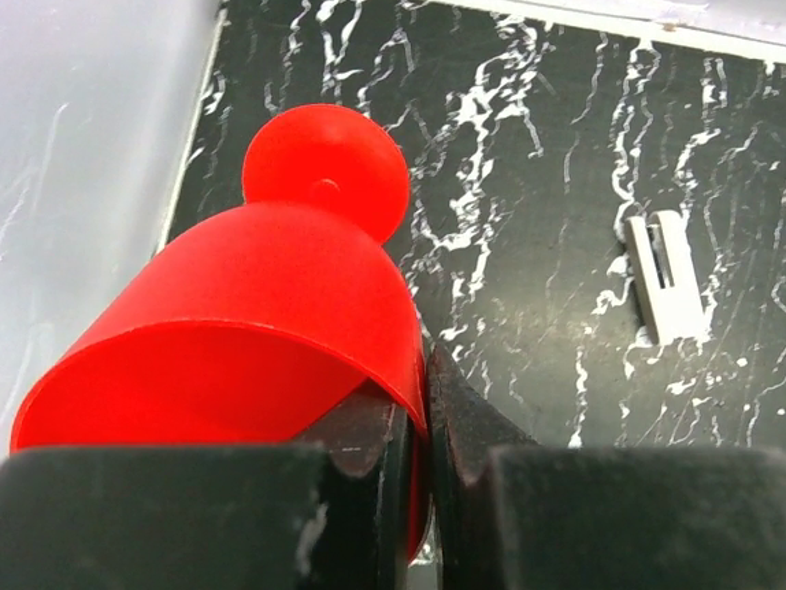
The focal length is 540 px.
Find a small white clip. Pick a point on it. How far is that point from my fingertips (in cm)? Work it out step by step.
Where the fingertips would meet: at (421, 350), depth ≈ 14.9 cm
Small white clip: at (667, 290), depth ≈ 41.2 cm
Forward = object depth - fingertip depth = 41.2 - 14.9 = 26.3 cm
Right of the fingertips ≈ 18.6 cm
Down from the fingertips ≈ -1.2 cm
Total distance = √(forward² + right² + down²) = √(26.3² + 18.6² + (-1.2)²) = 32.2 cm
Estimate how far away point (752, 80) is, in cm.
44.9
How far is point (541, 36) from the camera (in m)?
0.466
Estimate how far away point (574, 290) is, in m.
0.445
